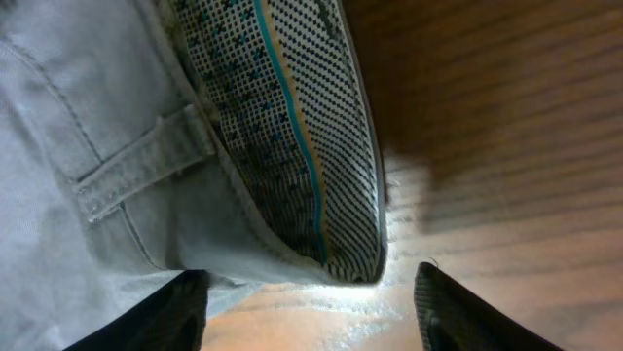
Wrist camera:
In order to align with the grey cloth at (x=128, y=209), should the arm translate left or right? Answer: Left
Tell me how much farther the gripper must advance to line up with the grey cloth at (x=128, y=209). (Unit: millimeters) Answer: 31 millimeters
